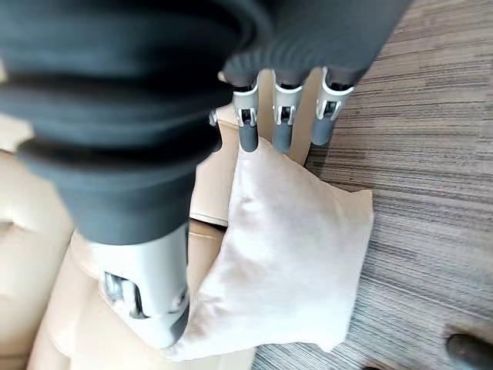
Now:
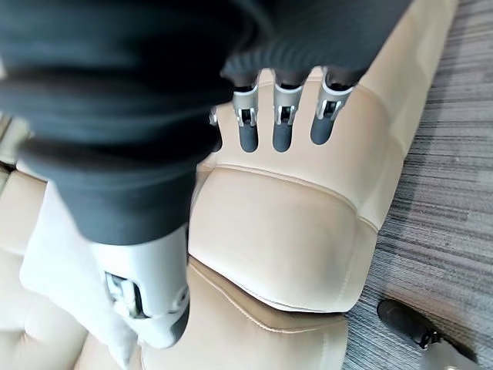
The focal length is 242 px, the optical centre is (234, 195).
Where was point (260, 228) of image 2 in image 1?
hidden
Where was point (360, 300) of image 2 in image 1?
hidden
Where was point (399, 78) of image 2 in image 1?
hidden
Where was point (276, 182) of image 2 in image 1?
hidden
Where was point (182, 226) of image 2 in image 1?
on the gripper
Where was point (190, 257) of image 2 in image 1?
hidden
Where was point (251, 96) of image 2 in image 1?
on the gripper
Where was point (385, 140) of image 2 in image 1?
hidden
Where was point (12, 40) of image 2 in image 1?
on the gripper
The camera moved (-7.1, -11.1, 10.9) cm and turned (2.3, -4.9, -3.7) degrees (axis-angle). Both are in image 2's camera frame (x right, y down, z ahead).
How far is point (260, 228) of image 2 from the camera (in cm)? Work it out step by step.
In image 1: hidden, so can't triangulate
Depth ~ 40.5 cm
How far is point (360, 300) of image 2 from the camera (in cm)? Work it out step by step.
In image 1: hidden, so can't triangulate
Depth ~ 62.2 cm
